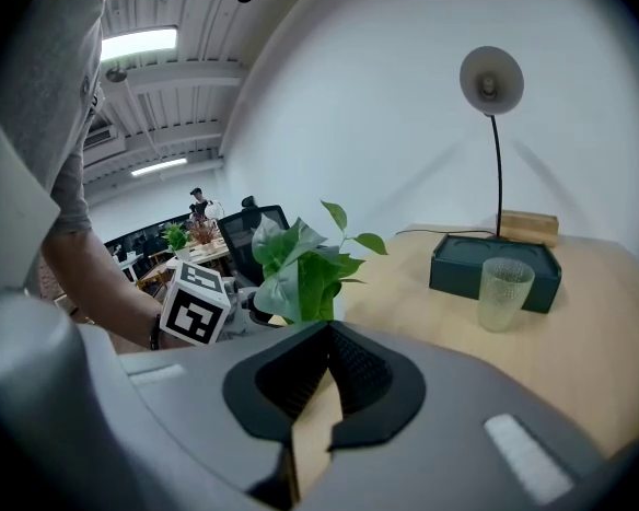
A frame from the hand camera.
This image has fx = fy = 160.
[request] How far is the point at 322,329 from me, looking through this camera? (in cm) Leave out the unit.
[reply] 10.0
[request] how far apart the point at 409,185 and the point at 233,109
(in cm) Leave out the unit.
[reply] 277.5
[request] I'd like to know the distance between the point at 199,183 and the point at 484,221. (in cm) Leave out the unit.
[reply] 535.9
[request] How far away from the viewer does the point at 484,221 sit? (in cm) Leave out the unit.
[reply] 49.4
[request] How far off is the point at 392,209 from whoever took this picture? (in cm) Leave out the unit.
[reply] 83.5
